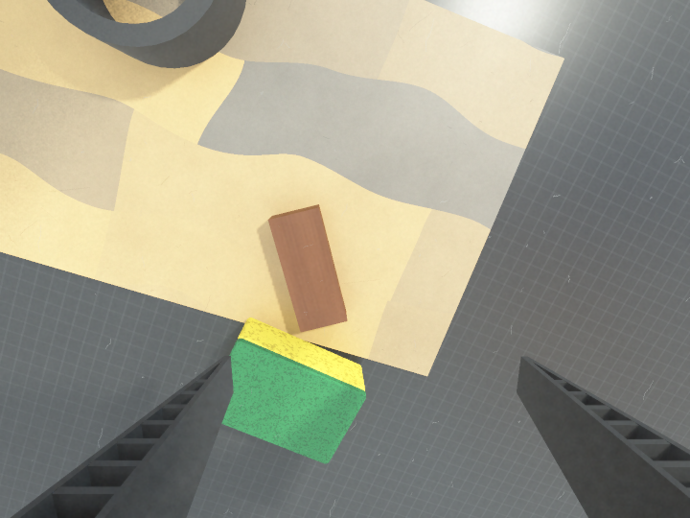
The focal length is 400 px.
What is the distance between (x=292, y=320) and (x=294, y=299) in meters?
0.030

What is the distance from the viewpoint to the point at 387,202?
26.6 centimetres

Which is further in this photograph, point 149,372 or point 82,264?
point 149,372

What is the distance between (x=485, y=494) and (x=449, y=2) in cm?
37.0

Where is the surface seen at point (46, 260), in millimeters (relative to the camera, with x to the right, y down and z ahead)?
(-201, 1, 266)

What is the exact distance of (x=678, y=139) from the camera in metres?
0.267

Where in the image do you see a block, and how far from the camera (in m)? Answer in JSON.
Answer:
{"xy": [309, 268], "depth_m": 0.256}

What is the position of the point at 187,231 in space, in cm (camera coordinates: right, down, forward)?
(-10.6, -1.8, 26.5)

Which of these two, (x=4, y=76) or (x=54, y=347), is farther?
(x=54, y=347)

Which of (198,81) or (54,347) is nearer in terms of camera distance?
(198,81)

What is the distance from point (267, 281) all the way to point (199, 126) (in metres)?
0.110

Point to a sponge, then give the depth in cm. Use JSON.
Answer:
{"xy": [292, 391], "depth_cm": 25.3}

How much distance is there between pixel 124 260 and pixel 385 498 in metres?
0.277

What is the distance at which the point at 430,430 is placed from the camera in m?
0.315

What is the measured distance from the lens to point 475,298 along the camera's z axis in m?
0.289

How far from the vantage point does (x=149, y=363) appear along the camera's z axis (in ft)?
0.952

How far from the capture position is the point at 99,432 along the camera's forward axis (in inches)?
11.91

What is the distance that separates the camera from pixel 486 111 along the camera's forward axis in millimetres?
255

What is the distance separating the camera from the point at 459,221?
0.272 meters
